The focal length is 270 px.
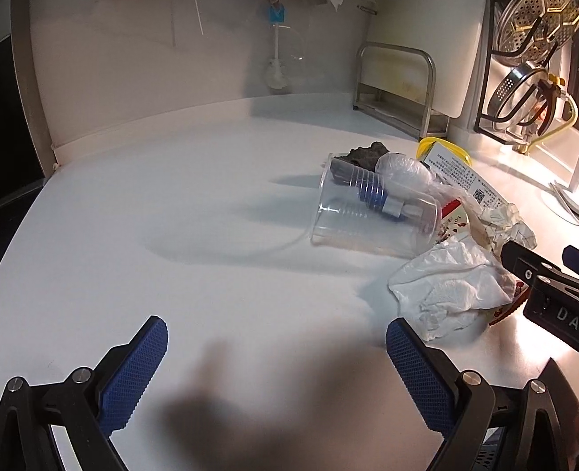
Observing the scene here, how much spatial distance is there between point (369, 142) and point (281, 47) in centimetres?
26.6

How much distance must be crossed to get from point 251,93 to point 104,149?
30.9 cm

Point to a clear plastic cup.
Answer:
[371,221]

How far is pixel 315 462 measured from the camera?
99mm

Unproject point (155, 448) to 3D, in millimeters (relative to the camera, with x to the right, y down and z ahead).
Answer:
(-68, 110, 96)

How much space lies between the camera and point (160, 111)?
43.6cm

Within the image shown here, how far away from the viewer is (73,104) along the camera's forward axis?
0.345 metres

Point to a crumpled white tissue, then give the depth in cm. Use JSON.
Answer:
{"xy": [451, 292], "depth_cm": 14.9}

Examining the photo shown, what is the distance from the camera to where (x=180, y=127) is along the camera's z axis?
46.5 centimetres

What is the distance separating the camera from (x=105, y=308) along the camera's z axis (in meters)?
0.162

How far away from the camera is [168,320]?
0.160m

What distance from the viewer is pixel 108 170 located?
0.343 metres

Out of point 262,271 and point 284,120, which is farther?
point 284,120

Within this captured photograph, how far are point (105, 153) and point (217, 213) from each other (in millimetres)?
335

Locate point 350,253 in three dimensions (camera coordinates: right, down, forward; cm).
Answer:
(4.9, 1.4, 21.3)

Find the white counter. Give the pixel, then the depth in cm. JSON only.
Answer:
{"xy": [171, 221], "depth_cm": 24.2}

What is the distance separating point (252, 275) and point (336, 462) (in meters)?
0.136

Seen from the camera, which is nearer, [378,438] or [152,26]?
[378,438]

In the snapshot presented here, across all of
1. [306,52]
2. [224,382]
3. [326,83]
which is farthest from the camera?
[326,83]

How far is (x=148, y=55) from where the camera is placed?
14.26 inches
